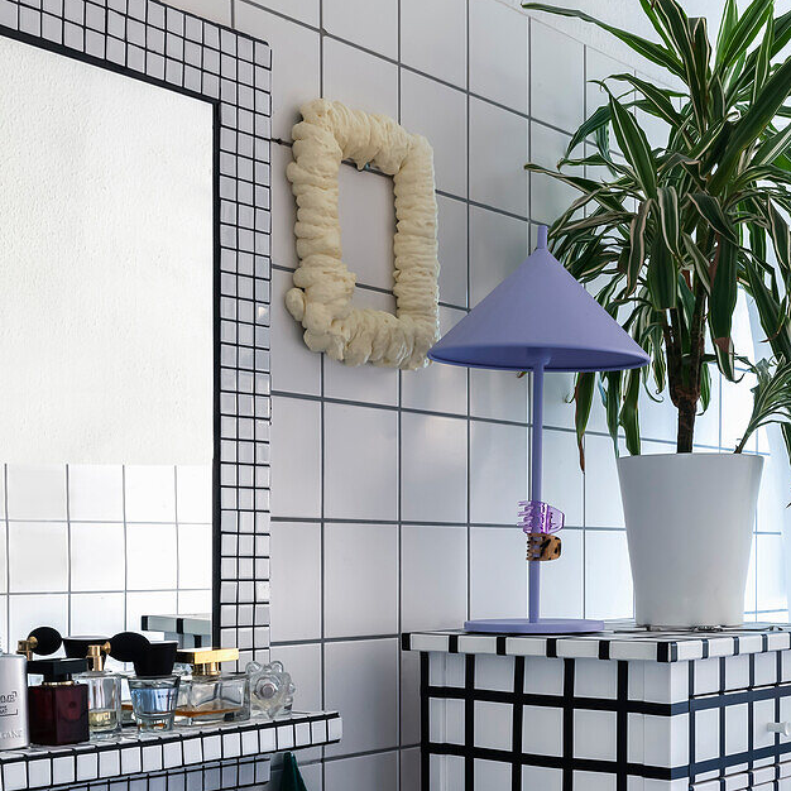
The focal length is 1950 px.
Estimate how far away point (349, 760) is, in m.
2.25
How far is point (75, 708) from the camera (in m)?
1.80
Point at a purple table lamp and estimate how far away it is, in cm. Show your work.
Location: (540, 345)
Edges: (537, 631), (540, 228)
Size in the image = √((540 − 537)² + (631 − 228)²) = 403 px
Actual size ≈ 44.9 cm
Distance from the camera = focal length × actual size / size in the image = 1950 × 44.9 / 403 = 217.3 cm
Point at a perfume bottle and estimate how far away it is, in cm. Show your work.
Location: (99, 685)
Edges: (85, 638), (113, 733)
Size in the image = √((113 − 85)² + (733 − 638)²) = 99 px
Actual size ≈ 9.4 cm
Distance from the camera = focal length × actual size / size in the image = 1950 × 9.4 / 99 = 185.2 cm
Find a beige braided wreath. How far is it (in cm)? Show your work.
Location: (326, 243)
Edges: (348, 108), (382, 365)
Size in the image = √((382 − 348)² + (365 − 108)²) = 259 px
Actual size ≈ 29.3 cm
Distance from the camera = focal length × actual size / size in the image = 1950 × 29.3 / 259 = 220.6 cm
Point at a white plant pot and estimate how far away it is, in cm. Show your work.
Location: (690, 535)
Edges: (688, 627), (691, 455)
Size in the image = √((691 − 688)² + (627 − 455)²) = 172 px
Actual size ≈ 20.3 cm
Distance from the camera = focal length × actual size / size in the image = 1950 × 20.3 / 172 = 230.1 cm
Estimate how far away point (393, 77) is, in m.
2.27
